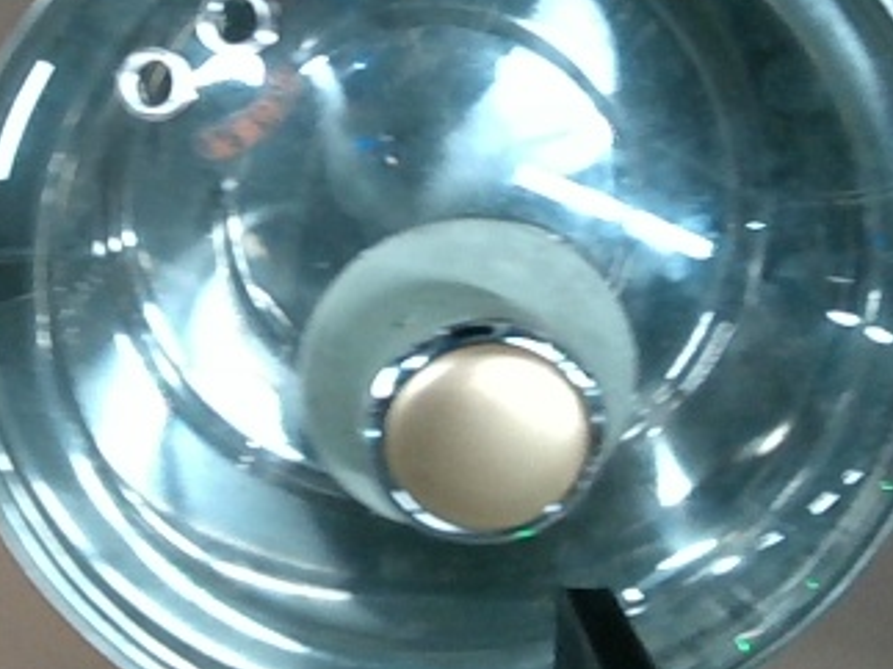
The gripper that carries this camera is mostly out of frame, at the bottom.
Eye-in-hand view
claw alignment to the metal knob (cm)	right by 4.2, then up by 2.5
fingertip plane to the metal knob (cm)	2.8
